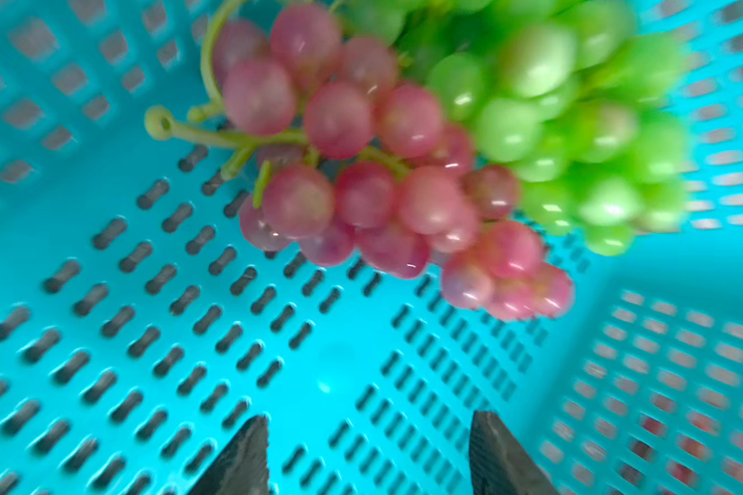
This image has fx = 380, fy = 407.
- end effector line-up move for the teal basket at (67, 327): Left 8.1 cm / up 2.1 cm
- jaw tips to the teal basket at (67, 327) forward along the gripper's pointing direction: 1.7 cm
